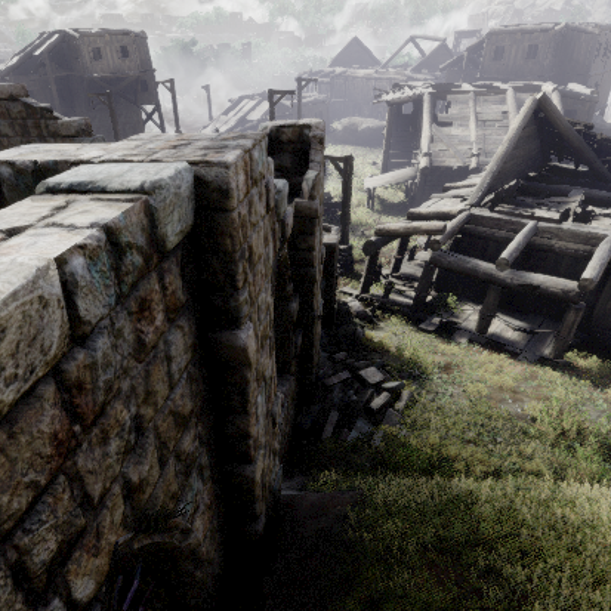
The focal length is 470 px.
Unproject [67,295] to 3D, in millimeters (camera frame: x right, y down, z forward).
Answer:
(-1112, -43, 2155)

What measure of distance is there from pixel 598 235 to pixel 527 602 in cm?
1376

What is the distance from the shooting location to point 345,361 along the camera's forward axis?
43.7 feet

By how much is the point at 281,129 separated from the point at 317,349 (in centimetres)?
482

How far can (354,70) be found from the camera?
189 ft

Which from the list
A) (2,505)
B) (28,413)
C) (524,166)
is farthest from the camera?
(524,166)

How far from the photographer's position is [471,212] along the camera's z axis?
17.4 m

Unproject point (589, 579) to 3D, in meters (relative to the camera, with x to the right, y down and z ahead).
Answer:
(2.55, 2.48, 4.19)

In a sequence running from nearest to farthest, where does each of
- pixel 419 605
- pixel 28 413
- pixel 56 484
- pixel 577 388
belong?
pixel 28 413 < pixel 56 484 < pixel 419 605 < pixel 577 388

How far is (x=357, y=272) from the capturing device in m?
21.1

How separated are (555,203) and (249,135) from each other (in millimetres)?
16881

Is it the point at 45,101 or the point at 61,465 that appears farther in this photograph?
the point at 45,101

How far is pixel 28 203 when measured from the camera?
9.24ft

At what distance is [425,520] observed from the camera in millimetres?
5103

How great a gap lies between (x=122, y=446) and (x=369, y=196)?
90.9ft

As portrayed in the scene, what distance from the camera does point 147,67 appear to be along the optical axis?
4515cm

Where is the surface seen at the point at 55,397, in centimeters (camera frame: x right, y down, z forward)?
(-116, 43, 208)

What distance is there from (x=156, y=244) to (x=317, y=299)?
7477mm

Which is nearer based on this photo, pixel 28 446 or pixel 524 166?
pixel 28 446

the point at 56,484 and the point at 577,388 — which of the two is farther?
the point at 577,388

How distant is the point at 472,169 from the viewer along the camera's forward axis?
26.9 metres

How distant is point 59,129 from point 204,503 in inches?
540

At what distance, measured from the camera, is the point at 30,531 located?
192cm
